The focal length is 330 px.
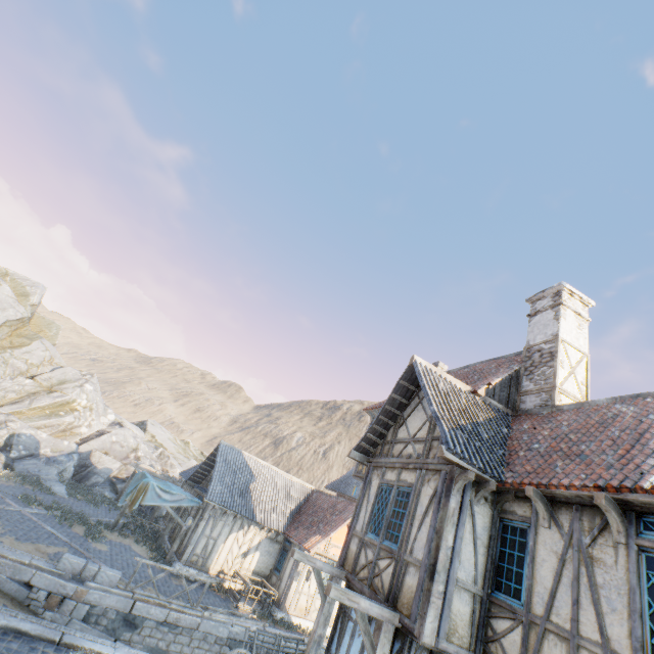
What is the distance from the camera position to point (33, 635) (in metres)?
7.99

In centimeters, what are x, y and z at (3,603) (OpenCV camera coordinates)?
(-985, 842, 996)

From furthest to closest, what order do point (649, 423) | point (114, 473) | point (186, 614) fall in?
1. point (114, 473)
2. point (186, 614)
3. point (649, 423)

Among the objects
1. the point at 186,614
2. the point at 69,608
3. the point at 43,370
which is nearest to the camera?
the point at 69,608

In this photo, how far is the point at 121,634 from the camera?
1155 centimetres

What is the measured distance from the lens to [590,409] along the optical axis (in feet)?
27.0

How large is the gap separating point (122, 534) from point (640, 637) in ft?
71.3

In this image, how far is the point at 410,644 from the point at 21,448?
27.1 m

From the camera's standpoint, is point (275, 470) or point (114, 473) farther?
point (114, 473)

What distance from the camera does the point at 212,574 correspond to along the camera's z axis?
17.1 m

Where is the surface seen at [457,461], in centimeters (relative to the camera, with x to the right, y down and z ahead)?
(261, 269, 655)

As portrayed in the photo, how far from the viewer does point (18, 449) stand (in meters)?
21.7

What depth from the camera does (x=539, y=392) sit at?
9992 millimetres

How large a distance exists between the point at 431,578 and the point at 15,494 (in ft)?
69.2

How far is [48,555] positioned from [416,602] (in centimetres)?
1400

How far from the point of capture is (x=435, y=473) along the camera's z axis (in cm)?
742

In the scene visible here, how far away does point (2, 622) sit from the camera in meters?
7.83

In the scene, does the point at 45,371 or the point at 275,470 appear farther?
the point at 45,371

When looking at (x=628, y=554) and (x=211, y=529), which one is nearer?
(x=628, y=554)

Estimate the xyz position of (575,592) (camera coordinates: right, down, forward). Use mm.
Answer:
(3784, 4033, 4973)

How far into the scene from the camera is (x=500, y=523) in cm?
670

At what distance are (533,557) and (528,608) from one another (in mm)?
761

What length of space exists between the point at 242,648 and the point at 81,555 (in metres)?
8.67
